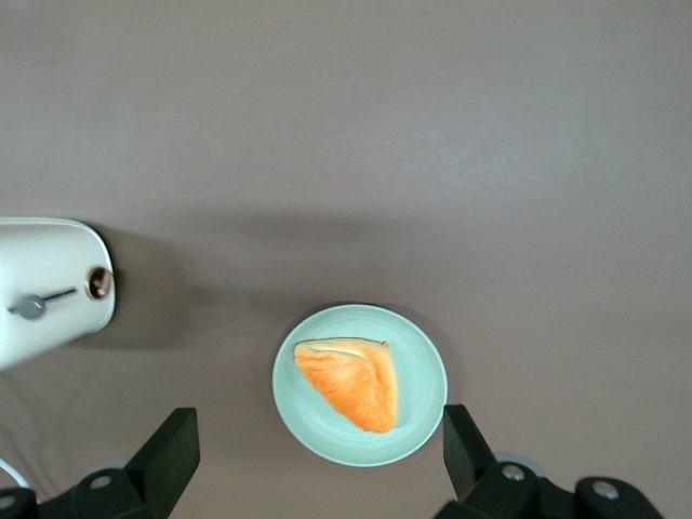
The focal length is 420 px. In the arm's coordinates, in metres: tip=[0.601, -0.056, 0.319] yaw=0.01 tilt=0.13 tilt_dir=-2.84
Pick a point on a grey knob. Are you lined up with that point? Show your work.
Grey knob: at (28, 307)
Going straight down, the gripper lands at: (378, 260)
Gap right in the image ~ -0.299 m
Gap up in the image ~ -0.016 m
Image right, in the arm's axes = (cos(yaw), sin(yaw)) = (cos(0.01), sin(0.01)) = (1.000, 0.010)
Image up, in the arm's axes = (-sin(yaw), cos(yaw)) = (-0.010, 1.000)
Move = gap right * image right + gap up * image up = -0.299 * (1.000, 0.010) + (-0.016) * (-0.010, 1.000) = (-0.299, -0.019) m
Target = tip + move = (0.601, -0.056) + (-0.299, -0.019) = (0.302, -0.075) m
Length of the move = sqrt((-0.299)**2 + (-0.019)**2) = 0.300 m
Lined up (within 0.02 m)? 0.300 >= 0.02, so no
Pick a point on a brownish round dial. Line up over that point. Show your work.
Brownish round dial: at (98, 283)
Going straight down, the gripper lands at: (378, 260)
Gap right in the image ~ -0.312 m
Gap up in the image ~ -0.018 m
Image right, in the arm's axes = (cos(yaw), sin(yaw)) = (cos(0.01), sin(0.01)) = (1.000, 0.010)
Image up, in the arm's axes = (-sin(yaw), cos(yaw)) = (-0.010, 1.000)
Move = gap right * image right + gap up * image up = -0.312 * (1.000, 0.010) + (-0.018) * (-0.010, 1.000) = (-0.312, -0.021) m
Target = tip + move = (0.601, -0.056) + (-0.312, -0.021) = (0.289, -0.077) m
Length of the move = sqrt((-0.312)**2 + (-0.021)**2) = 0.313 m
Lined up before the move (within 0.02 m)? 0.313 >= 0.02, so no
